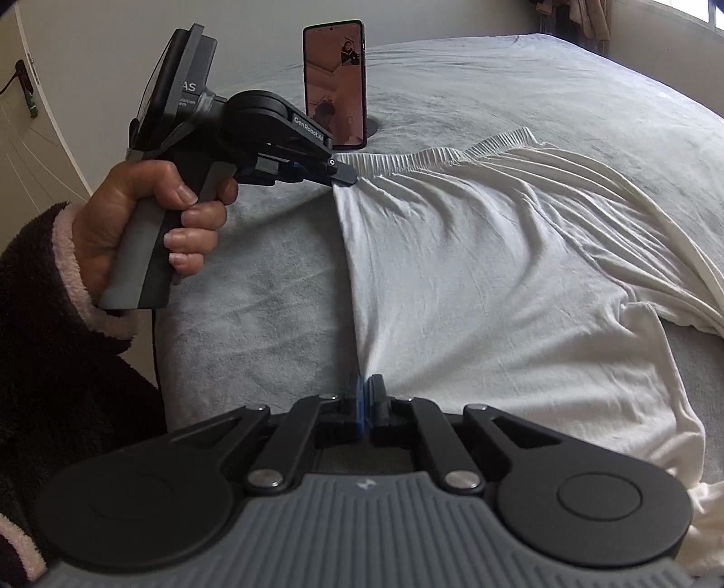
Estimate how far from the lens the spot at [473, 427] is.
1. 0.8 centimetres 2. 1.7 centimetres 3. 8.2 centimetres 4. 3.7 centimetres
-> 3. 8.2 centimetres
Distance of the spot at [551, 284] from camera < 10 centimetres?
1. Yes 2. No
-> 2. No
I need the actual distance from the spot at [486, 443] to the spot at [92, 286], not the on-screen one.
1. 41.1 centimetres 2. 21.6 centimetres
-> 2. 21.6 centimetres
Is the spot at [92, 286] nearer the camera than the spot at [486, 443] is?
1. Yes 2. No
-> 2. No
